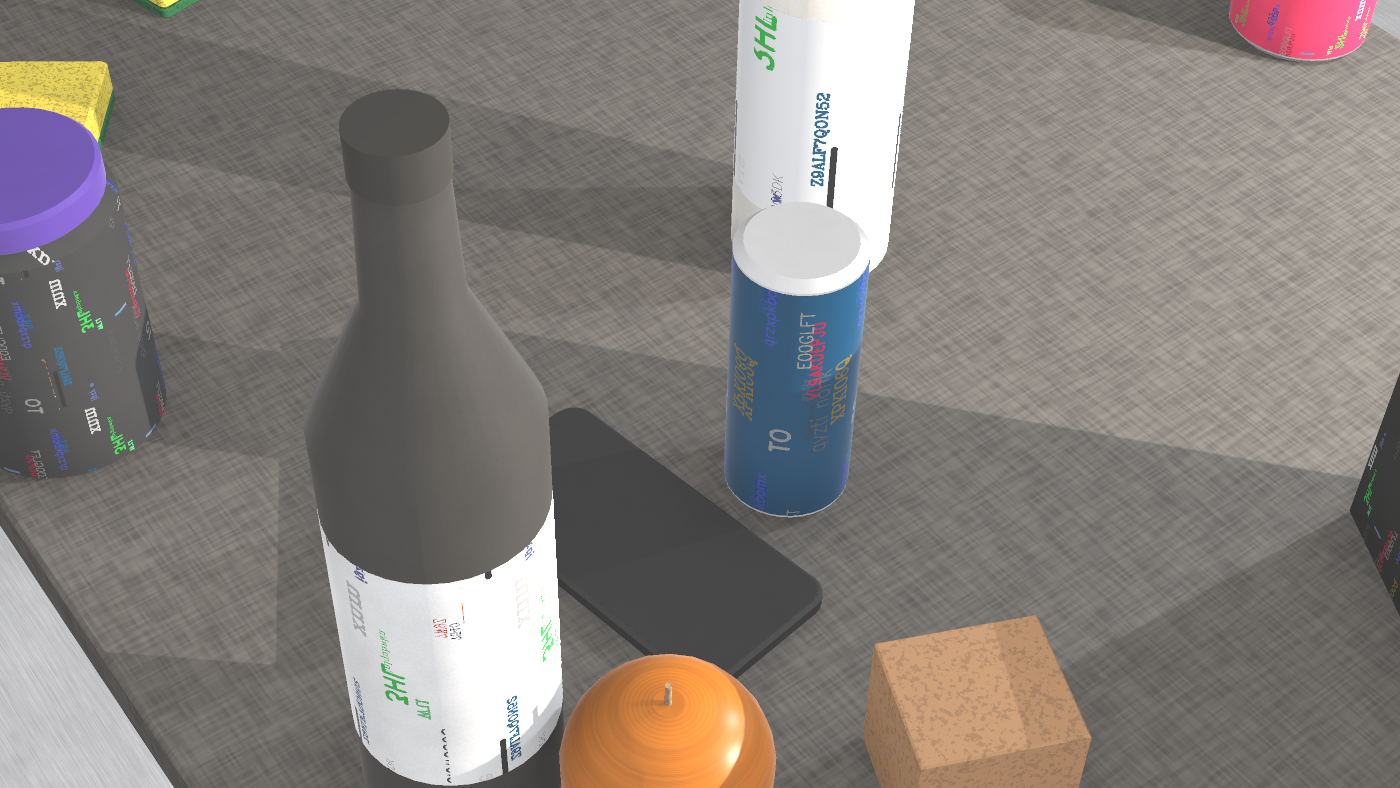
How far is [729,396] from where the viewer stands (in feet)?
2.73

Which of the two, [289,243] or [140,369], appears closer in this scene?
[140,369]

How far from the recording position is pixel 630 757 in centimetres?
69.5

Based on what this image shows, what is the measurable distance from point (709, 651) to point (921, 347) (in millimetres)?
206

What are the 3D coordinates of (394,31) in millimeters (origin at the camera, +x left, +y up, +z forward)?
(164, 195, 1101)

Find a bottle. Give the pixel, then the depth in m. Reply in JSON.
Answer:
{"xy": [434, 486], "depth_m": 0.611}

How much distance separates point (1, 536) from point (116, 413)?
1.30 m

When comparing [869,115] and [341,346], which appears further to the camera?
[869,115]

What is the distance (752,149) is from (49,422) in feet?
1.07

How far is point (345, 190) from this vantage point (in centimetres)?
100.6

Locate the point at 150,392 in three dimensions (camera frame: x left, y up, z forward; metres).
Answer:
(0.233, 0.001, 0.870)

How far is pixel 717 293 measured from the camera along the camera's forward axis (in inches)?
37.71

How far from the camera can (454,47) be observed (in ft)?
3.58

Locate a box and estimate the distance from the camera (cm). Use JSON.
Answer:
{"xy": [974, 711], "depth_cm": 72.0}

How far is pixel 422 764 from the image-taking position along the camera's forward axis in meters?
0.71

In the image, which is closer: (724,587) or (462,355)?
(462,355)

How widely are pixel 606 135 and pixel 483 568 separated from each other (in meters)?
0.44

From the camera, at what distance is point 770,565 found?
831mm

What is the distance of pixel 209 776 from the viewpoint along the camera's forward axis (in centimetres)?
76.5
